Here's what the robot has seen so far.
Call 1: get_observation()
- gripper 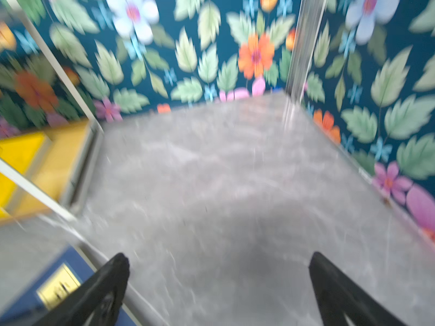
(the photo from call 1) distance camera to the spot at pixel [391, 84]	27.1 cm
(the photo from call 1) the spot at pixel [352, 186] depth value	26.4 cm
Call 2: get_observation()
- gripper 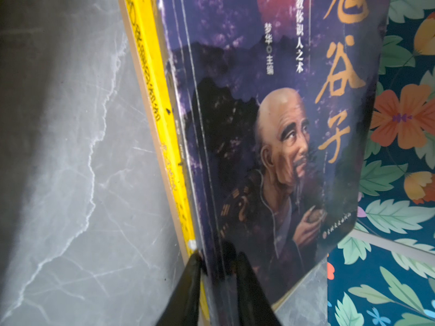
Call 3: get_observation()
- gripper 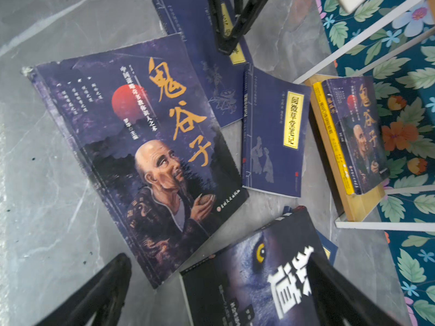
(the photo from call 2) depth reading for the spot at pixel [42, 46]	9.0 cm
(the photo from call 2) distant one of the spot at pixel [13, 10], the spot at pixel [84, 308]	the spot at pixel [84, 308]
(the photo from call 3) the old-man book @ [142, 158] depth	18.6 cm
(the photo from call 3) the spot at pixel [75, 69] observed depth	16.7 cm
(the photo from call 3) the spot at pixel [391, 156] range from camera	50.1 cm
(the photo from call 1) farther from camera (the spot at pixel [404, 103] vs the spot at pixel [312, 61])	the spot at pixel [312, 61]
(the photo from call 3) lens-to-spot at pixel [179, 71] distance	21.6 cm
